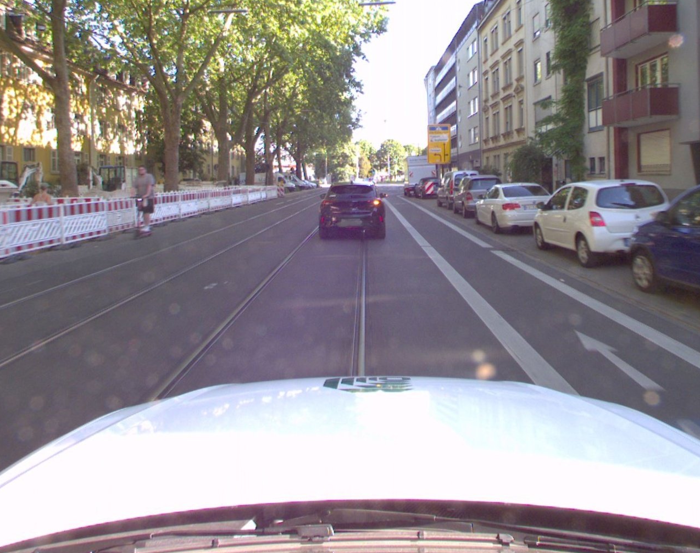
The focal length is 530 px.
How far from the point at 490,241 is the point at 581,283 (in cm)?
518

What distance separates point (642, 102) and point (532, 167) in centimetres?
995

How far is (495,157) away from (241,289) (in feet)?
126

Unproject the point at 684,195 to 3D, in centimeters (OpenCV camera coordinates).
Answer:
(402, -97, 623)

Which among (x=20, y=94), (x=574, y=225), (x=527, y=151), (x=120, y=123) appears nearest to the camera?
(x=574, y=225)

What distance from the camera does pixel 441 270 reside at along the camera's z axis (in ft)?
28.8

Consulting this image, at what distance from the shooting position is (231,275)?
8.53m

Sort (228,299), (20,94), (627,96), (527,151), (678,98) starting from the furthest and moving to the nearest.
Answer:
(20,94), (527,151), (627,96), (678,98), (228,299)

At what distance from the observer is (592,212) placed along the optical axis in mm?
8914

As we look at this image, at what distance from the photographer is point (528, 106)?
32.4 metres

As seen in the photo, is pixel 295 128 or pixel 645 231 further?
pixel 295 128

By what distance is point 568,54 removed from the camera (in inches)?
937

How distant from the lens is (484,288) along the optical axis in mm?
7409

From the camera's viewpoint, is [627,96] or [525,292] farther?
[627,96]

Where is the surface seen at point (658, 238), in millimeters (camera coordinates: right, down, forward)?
(3918, -493, 6689)

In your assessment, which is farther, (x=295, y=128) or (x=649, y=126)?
(x=295, y=128)

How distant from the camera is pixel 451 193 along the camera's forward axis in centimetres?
2417

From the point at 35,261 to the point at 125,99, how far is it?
142ft

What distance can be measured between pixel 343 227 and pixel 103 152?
3978 centimetres

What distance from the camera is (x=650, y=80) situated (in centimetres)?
1724

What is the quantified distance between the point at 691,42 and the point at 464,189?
892 cm

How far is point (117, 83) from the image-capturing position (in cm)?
4563

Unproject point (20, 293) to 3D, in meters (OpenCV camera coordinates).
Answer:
(-4.51, 0.18, 7.61)
